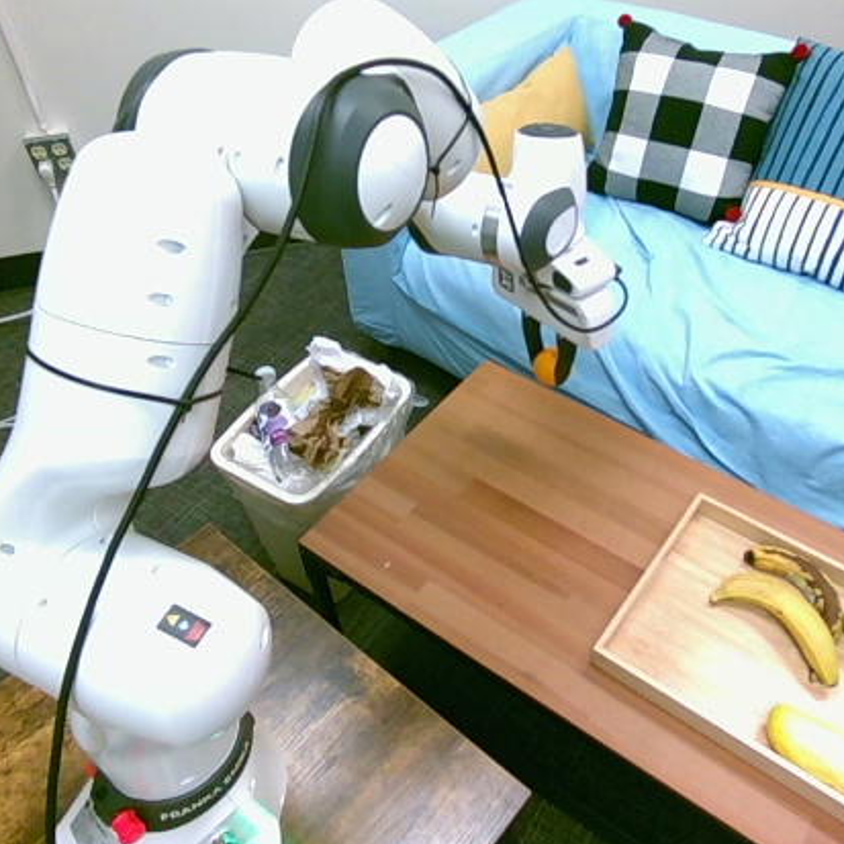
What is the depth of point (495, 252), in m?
0.889
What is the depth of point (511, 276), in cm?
109.0
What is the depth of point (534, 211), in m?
0.861
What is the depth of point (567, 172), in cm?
90.6
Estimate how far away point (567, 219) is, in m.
0.889
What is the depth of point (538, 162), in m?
0.888
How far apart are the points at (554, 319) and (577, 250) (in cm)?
10.2
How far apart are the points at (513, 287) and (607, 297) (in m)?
0.153
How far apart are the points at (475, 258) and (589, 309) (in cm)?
16.0
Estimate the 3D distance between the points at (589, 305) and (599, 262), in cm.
5.4
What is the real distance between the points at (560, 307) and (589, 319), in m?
0.056
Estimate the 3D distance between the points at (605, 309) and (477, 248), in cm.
19.2
